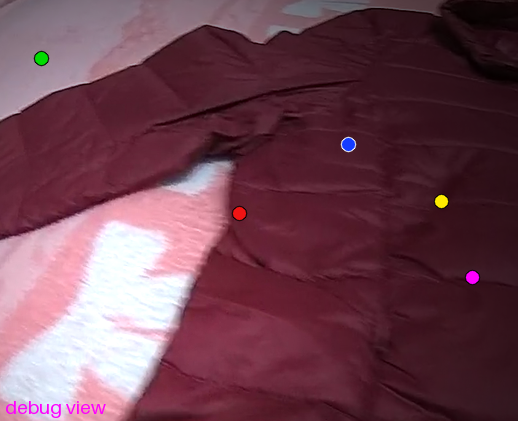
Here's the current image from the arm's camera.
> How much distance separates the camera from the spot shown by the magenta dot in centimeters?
17.1 centimeters
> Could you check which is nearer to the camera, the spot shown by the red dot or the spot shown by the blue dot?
the spot shown by the red dot
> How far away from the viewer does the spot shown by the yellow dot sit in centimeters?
21.6 centimeters
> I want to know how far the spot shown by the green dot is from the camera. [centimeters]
39.1 centimeters
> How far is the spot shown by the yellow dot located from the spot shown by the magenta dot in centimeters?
5.6 centimeters
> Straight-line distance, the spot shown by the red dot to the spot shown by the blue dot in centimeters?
8.4 centimeters
